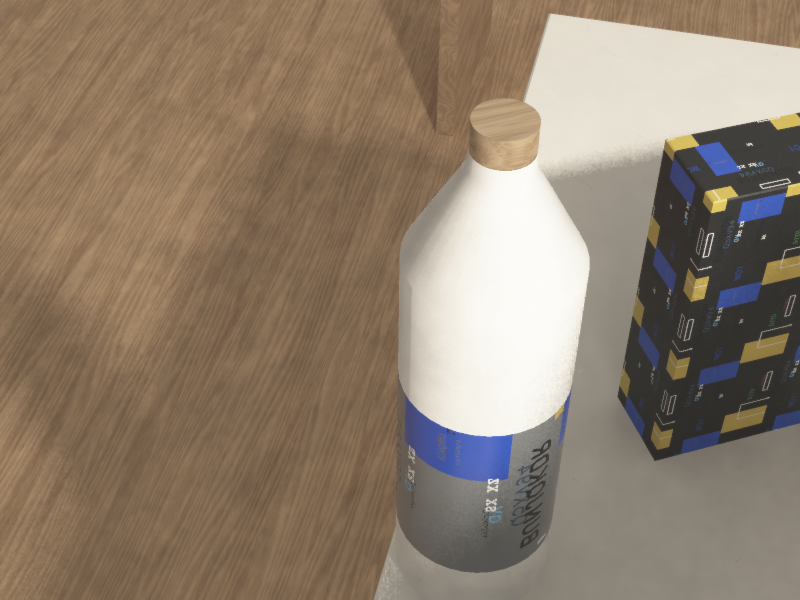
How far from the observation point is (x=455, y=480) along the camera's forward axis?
678 mm

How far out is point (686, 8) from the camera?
2902mm

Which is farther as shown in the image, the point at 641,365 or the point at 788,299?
the point at 641,365

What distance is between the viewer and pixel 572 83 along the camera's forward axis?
1.120 meters

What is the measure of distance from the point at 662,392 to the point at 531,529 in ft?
0.449

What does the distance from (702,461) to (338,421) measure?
1267mm

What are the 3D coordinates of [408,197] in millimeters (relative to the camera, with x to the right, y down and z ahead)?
(15, -186, 2447)

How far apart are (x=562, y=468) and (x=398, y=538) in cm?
12.5

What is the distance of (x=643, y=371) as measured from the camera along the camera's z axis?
823 mm

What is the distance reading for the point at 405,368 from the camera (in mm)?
656

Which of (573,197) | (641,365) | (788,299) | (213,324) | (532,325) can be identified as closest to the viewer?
(532,325)

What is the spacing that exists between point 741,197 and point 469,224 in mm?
181

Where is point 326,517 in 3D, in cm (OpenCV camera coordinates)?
(-10.6, 31.2, 194.2)

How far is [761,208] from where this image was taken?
2.310ft

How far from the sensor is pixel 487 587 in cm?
74.1

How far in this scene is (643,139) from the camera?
1.067m

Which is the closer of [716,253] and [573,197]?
[716,253]
